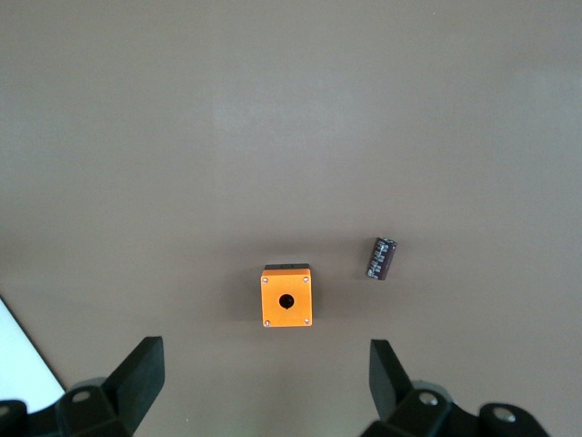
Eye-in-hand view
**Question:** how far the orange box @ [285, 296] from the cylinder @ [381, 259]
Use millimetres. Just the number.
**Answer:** 156

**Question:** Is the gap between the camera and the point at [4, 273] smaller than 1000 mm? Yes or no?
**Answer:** Yes

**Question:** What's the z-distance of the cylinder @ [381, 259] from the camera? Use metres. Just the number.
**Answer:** 0.538

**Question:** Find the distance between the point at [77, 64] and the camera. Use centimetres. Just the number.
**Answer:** 52.4

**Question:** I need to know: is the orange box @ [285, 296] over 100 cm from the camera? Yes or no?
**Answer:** No

